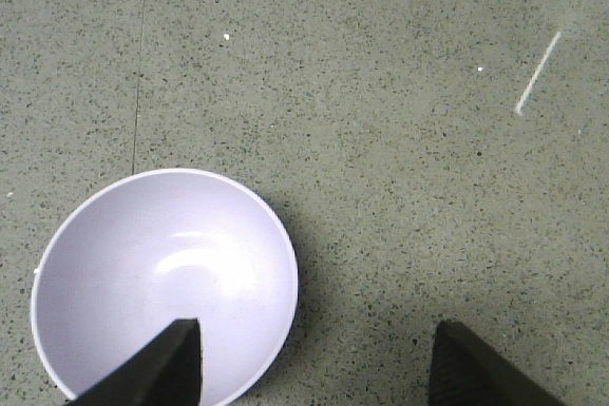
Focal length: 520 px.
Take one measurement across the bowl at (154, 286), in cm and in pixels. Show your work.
Real size ≈ 13.7 cm
Endpoints: (35, 269), (297, 308)
Size in the image = √((297 − 35)² + (308 − 269)²) = 265 px
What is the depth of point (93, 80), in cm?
38.4
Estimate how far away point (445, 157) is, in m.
0.361
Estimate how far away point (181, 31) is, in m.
0.402
